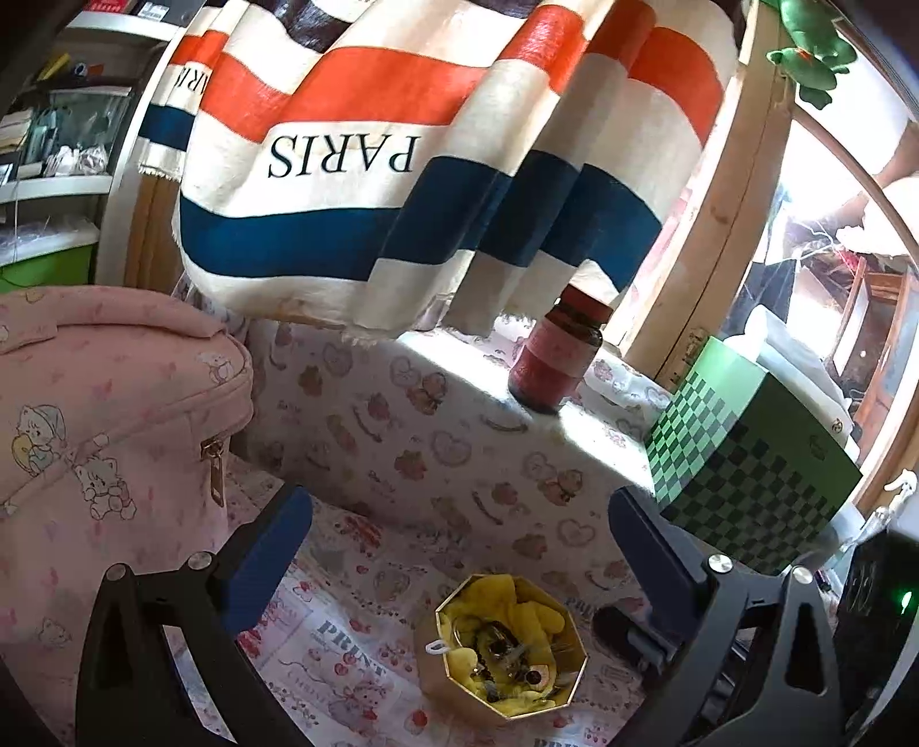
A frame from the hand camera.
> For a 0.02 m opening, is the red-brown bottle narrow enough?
no
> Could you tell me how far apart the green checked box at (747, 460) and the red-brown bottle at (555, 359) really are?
around 0.170 m
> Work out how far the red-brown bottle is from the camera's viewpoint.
around 0.264 m
